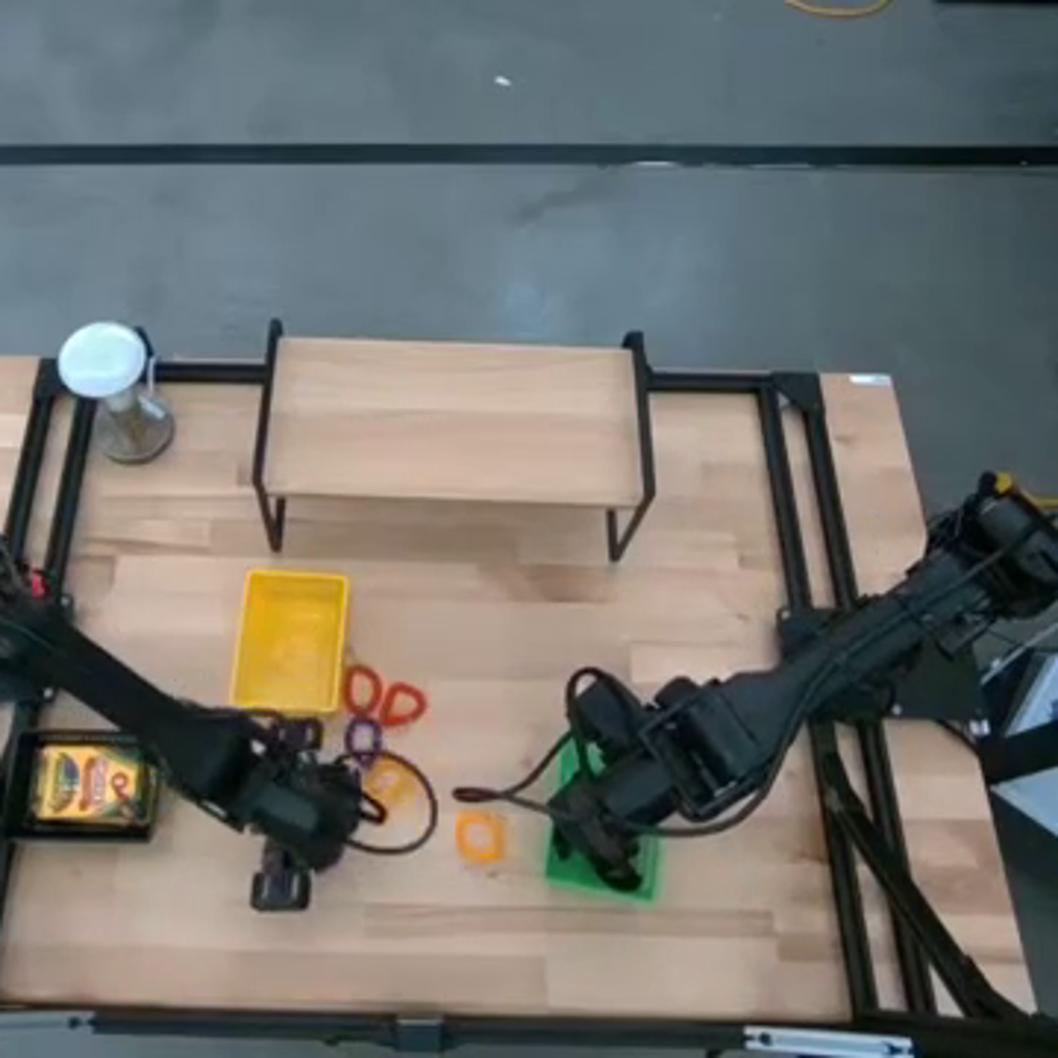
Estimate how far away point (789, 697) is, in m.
0.665
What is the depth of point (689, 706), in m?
0.686
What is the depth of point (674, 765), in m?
0.703
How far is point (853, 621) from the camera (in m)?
0.658
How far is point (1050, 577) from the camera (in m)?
0.665
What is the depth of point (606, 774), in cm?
72.6
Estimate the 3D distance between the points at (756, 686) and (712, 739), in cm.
4.9
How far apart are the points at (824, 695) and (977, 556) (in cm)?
16.4
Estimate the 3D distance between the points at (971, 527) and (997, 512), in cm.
2.0
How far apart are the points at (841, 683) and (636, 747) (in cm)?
19.0
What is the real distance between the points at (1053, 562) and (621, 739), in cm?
34.6
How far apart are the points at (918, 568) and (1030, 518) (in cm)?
10.0
